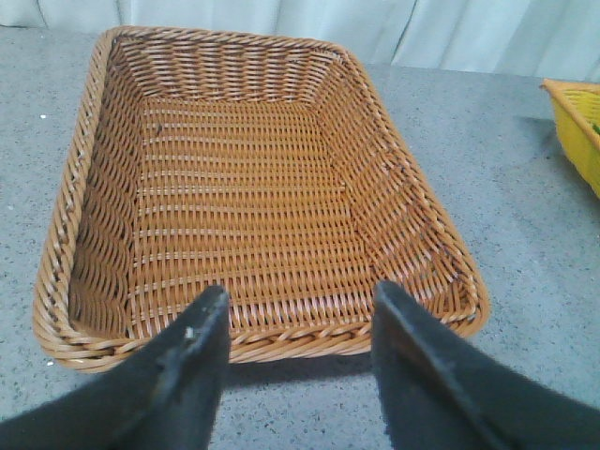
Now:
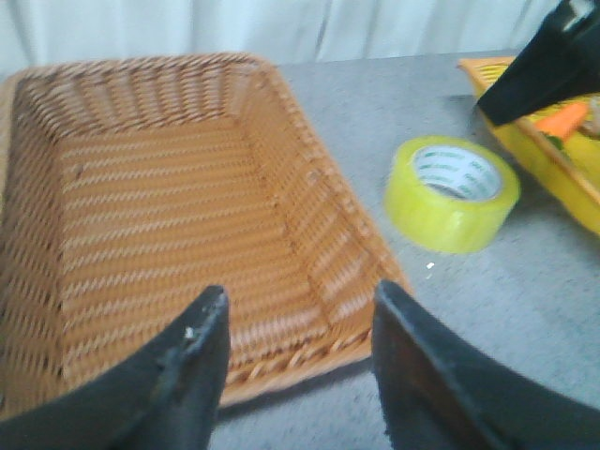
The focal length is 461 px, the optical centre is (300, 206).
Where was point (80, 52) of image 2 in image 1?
[170, 23]
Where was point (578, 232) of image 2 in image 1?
out of view
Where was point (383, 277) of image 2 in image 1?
[458, 272]
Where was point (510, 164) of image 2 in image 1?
[584, 193]
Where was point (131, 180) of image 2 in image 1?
[206, 145]
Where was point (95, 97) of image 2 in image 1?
[181, 63]
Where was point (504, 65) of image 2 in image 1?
[590, 92]
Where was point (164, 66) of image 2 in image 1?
[250, 43]
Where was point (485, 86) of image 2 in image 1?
[568, 109]
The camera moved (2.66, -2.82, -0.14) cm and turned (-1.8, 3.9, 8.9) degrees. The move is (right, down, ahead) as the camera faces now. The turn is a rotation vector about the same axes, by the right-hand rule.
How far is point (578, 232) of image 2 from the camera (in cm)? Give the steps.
In image 1: out of view, so can't triangulate
Depth by eye ~ 44.4 cm
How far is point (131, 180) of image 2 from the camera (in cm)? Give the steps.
In image 1: (206, 145)
Lens distortion: small
With the camera's turn undone = (206, 145) rotated by (1.8, -3.9, -8.9) degrees = (163, 147)
Shift in y = 147 - 180 = -33 px
Pixels from centre = 147 - 206 = -59 px
Depth = (focal length * move down - pixels from centre * move ahead) / shift = (461 * (-2.82) - (-59) * (-0.14)) / (-33) = (-1300.02 - 8.26) / (-33) = -1308.28 / (-33) = 39.6 cm
